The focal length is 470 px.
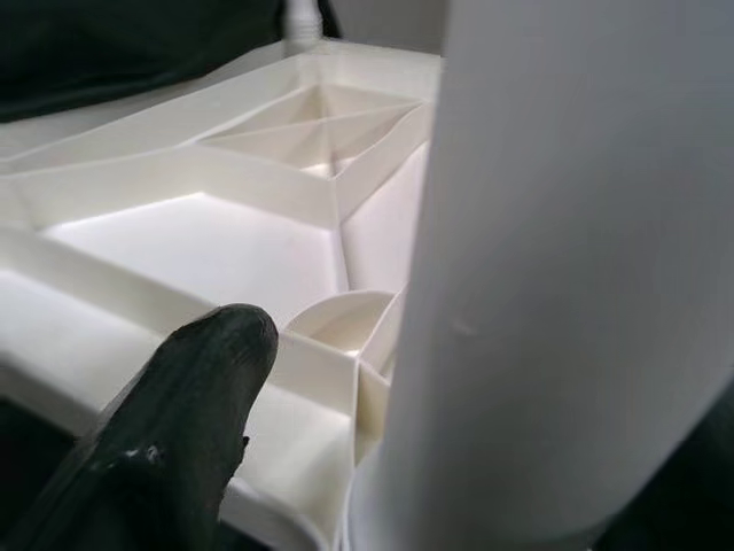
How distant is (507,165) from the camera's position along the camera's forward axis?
6.6cm

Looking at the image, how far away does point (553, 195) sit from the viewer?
62 mm

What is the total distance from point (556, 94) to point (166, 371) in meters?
0.07

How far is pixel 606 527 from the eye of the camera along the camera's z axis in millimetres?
64

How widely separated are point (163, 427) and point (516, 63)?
0.07 metres

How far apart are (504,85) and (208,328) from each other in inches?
2.41

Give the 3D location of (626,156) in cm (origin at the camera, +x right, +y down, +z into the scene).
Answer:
(3.2, -1.4, 5.7)

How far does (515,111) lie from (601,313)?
0.098ft

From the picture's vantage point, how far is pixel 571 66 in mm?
58

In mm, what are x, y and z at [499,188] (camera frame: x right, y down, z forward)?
(19, -12, 68)

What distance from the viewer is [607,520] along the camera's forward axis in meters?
0.07

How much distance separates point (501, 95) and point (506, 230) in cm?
1.9

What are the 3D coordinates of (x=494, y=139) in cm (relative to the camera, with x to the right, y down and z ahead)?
(1.9, -1.9, 6.8)

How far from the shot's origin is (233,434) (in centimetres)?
8.0

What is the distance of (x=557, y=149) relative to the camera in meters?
0.06

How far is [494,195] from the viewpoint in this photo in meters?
0.07

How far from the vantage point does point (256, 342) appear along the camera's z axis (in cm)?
7.9
